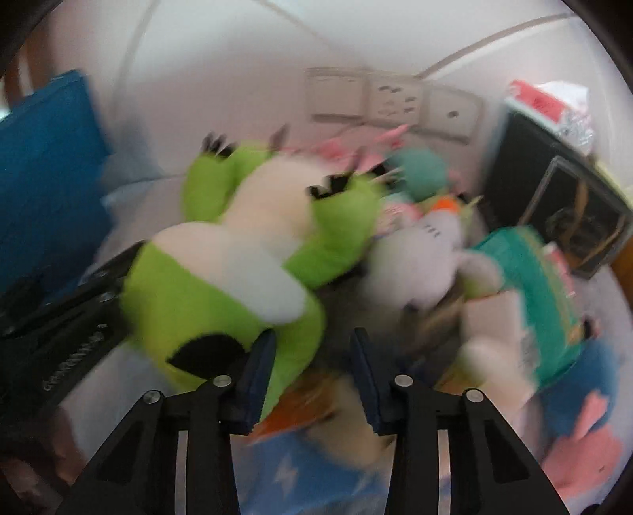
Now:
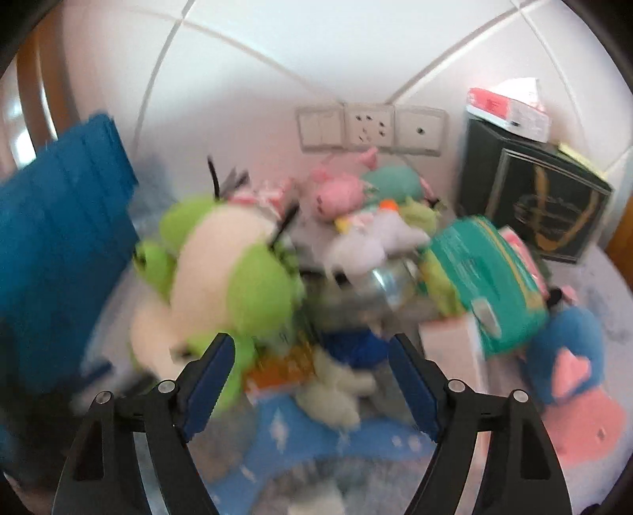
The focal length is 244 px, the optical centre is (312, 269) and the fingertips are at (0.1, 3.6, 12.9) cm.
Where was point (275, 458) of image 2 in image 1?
[281, 506]
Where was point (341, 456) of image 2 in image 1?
[356, 496]
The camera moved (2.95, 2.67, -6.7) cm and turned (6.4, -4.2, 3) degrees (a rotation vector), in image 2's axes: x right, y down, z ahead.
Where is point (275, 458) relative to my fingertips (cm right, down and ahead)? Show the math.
Same point in image 1: (281, 506)
Lens distortion: too large to triangulate
Depth by eye ~ 17.2 cm
Right of the camera ~ -3.4 cm
Down from the camera ~ 17.4 cm
From the fingertips = (right, down, depth) - fingertips = (-3.4, 17.4, 17.2) - (0.1, 3.6, 12.9) = (-3.5, 13.8, 4.3) cm
Between the fingers? no
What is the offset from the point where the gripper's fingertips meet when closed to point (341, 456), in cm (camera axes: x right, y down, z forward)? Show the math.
Same point in image 1: (356, 496)
Lens distortion: too large to triangulate
Depth by eye ~ 17.4 cm
Right of the camera ~ 2.7 cm
Down from the camera ~ 17.1 cm
From the fingertips = (right, down, depth) - fingertips = (2.7, 17.1, 17.4) - (0.1, 3.6, 12.9) = (2.6, 13.5, 4.5) cm
Between the fingers? no
